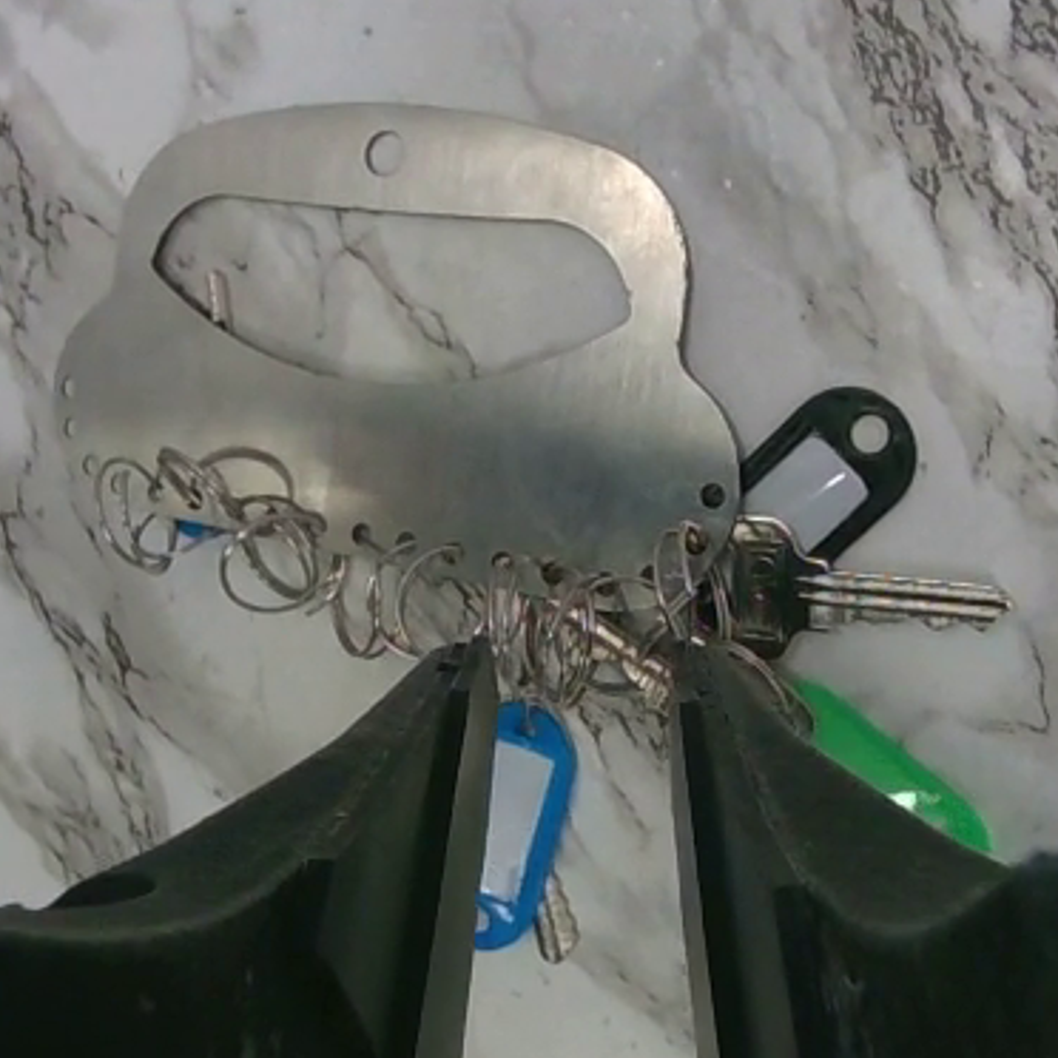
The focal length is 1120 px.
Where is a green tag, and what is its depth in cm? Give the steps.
Pixel: (848, 735)
Edge pixels: (805, 705), (992, 844)
Size in the image = sqrt((992 - 805)^2 + (844 - 705)^2) = 233 px
True size ≈ 3.7 cm
Depth = focal length * true size / size in the image = 1120 * 3.7 / 233 = 17.8 cm
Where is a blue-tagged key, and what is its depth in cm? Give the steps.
Pixel: (533, 763)
Edge pixels: (515, 941), (541, 706)
Size in the image = sqrt((541 - 515)^2 + (941 - 706)^2) = 236 px
True size ≈ 4.7 cm
Depth = focal length * true size / size in the image = 1120 * 4.7 / 236 = 22.3 cm
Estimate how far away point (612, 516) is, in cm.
19.6
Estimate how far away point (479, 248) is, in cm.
20.2
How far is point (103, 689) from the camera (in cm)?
25.1
